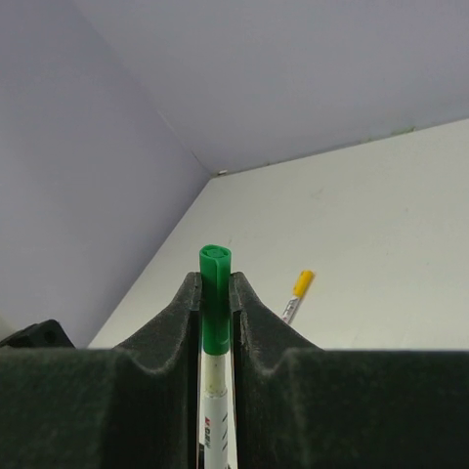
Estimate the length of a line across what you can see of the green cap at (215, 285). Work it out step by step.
Physical size ≈ 4.2 cm
Edge pixels: (215, 245), (215, 355)
Size in the image = 355 − 245 = 110 px
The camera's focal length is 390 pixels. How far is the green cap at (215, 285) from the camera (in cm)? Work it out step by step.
Distance from the camera = focal length × physical size ÷ size in the image = 390 × 4.2 ÷ 110 = 14.9 cm
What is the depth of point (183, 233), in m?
0.849
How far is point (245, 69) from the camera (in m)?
0.700
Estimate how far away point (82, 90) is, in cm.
79.2
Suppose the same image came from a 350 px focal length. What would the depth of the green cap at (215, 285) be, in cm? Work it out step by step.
Distance from the camera = focal length × physical size ÷ size in the image = 350 × 4.2 ÷ 110 = 13.4 cm
